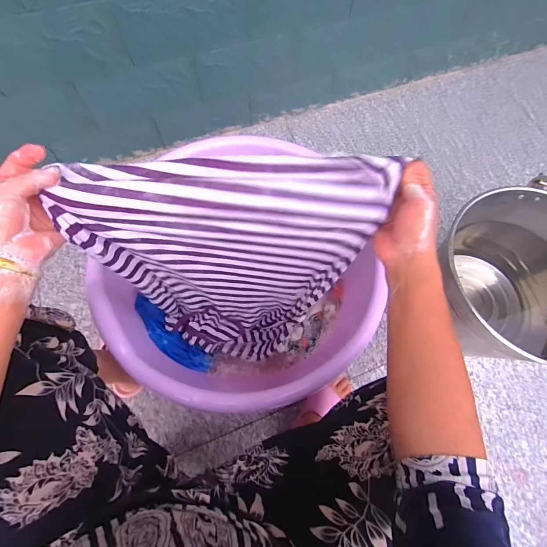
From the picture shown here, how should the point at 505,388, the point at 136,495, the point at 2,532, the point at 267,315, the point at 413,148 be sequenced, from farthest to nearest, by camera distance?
1. the point at 413,148
2. the point at 505,388
3. the point at 267,315
4. the point at 136,495
5. the point at 2,532

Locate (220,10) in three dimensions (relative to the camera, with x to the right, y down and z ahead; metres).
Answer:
(-0.112, -0.557, 0.659)

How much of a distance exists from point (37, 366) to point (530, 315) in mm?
897

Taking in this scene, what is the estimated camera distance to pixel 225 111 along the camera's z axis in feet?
2.86

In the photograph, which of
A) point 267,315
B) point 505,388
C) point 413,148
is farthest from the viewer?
point 413,148

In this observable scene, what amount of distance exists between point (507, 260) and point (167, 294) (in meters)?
0.67

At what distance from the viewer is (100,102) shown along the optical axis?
74.2cm

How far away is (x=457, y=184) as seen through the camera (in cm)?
91.7

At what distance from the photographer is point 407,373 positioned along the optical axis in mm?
305

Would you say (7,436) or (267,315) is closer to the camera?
(7,436)

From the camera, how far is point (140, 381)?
51.3 cm

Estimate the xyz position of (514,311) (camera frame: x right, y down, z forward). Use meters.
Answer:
(0.532, 0.085, 0.687)

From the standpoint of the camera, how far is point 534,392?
71.7 cm

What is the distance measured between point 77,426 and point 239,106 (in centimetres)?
83.5

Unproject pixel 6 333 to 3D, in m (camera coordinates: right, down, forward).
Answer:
(-0.234, 0.053, 0.273)

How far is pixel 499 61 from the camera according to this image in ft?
3.51

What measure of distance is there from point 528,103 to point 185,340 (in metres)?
1.29

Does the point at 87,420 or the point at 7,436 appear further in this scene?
the point at 87,420

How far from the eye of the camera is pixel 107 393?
0.48 metres

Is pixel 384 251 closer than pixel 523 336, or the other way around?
pixel 384 251

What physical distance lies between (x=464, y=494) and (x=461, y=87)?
4.009 feet

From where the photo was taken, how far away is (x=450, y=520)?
0.23m

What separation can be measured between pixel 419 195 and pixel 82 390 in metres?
0.49
